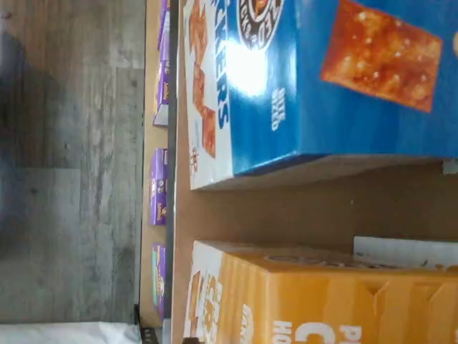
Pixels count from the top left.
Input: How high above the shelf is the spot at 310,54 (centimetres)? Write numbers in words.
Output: Twenty-one centimetres
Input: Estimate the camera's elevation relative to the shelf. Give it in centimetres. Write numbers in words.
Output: Thirty-two centimetres
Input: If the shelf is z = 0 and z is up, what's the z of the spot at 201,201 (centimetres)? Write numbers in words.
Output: Zero centimetres
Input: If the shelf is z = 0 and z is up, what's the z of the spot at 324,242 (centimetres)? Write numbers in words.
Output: Zero centimetres
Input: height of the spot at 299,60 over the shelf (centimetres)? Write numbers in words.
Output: Twenty-one centimetres
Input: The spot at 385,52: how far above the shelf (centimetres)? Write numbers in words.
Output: Twenty-two centimetres
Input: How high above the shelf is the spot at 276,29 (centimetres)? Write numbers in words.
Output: Nineteen centimetres
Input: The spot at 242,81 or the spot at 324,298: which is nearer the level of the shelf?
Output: The spot at 242,81
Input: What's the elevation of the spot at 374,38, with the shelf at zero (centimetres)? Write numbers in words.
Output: Twenty-two centimetres
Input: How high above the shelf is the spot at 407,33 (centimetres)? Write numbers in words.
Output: Twenty-two centimetres
